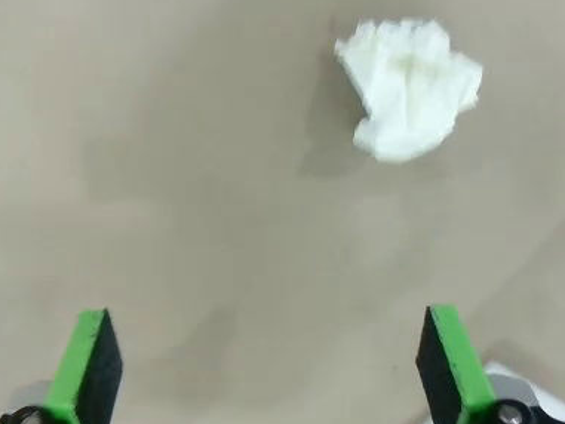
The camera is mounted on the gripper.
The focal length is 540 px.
The ball at (408, 91) is at a depth of 7 inches.
Comparing how far the point at (11, 212) and the point at (506, 406) are from the camera, the farther is the point at (11, 212).
The point at (220, 206) sits 9 inches from the camera.
The range from the camera to the point at (92, 137) is 9 inches.
The z-distance from the camera to the point at (147, 208) is 9 inches.
The point at (549, 101) has a depth from the camera of 9 inches.
The camera's distance to the point at (206, 49) comes out to 8 inches.
